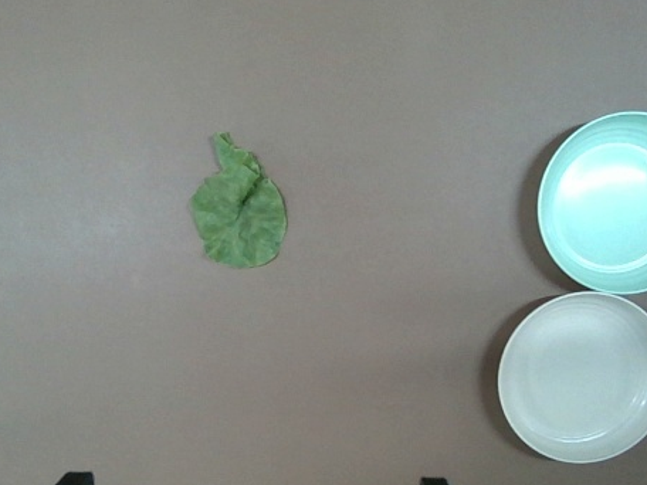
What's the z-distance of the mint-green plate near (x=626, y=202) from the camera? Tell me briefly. The estimated depth of the mint-green plate near (x=626, y=202) from the camera is 0.616 m.
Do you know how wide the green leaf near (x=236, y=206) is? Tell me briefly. Measured across, the green leaf near (x=236, y=206) comes to 0.105 m.
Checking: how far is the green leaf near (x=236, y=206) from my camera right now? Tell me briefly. In camera coordinates, the green leaf near (x=236, y=206) has a depth of 0.608 m.
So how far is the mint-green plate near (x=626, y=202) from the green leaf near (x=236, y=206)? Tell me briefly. The distance from the mint-green plate near (x=626, y=202) to the green leaf near (x=236, y=206) is 0.439 m.
